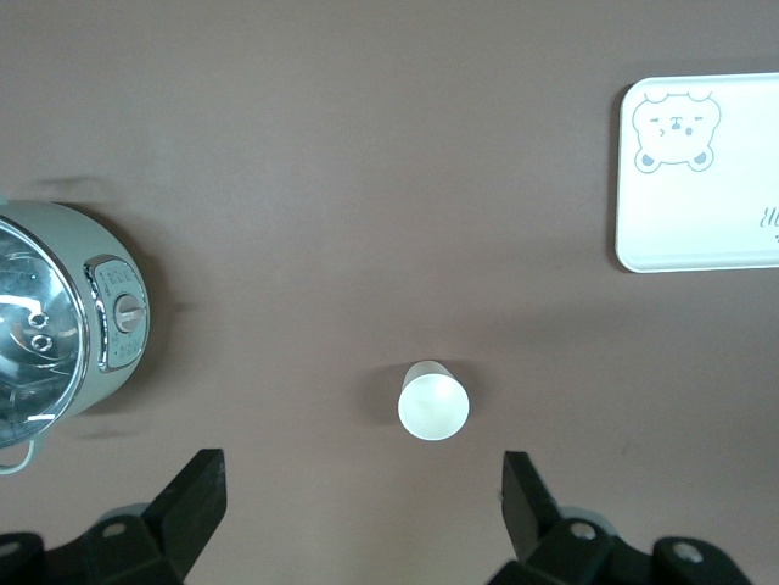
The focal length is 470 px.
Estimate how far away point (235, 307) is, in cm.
57.8
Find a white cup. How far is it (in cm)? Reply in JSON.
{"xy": [433, 405], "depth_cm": 50.7}
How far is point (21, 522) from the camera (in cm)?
62.2
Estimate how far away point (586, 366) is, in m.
0.594
